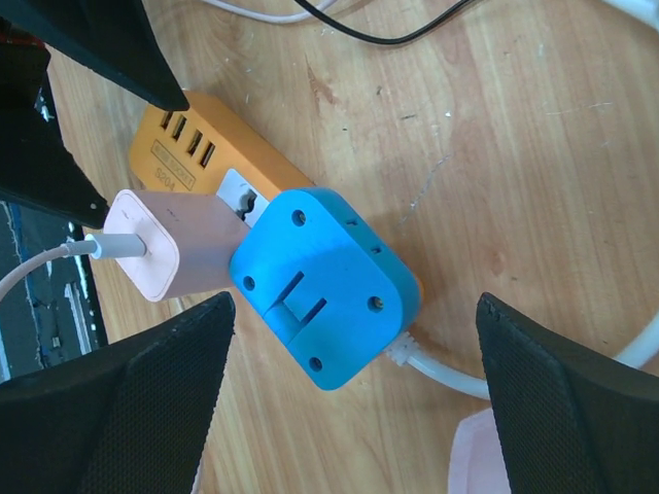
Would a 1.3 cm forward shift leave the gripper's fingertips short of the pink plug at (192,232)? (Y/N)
Y
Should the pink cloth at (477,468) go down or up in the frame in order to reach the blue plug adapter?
up
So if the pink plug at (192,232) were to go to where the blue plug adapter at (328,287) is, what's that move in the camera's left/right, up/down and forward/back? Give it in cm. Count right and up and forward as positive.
[+5.1, -1.9, -1.0]
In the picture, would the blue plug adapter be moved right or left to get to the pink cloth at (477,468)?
right
